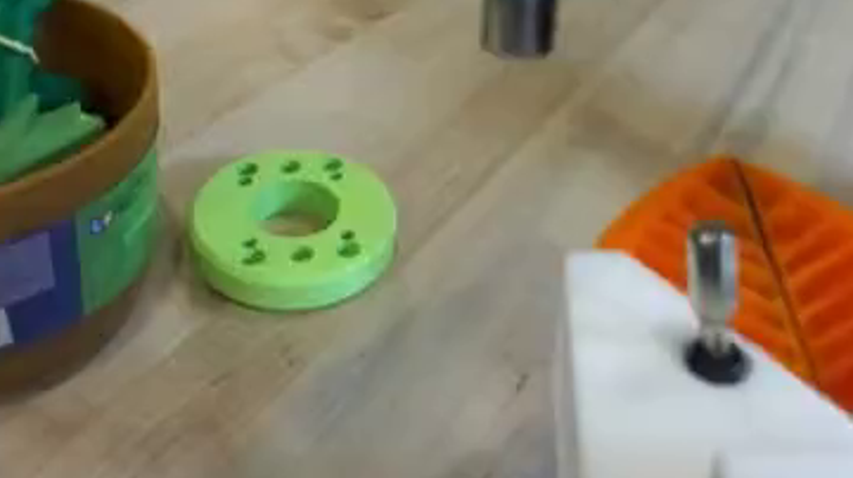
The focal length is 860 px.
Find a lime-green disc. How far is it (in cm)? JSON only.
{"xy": [294, 216], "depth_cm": 39.9}
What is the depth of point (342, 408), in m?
0.32
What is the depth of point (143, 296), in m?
0.35
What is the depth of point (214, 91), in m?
0.47
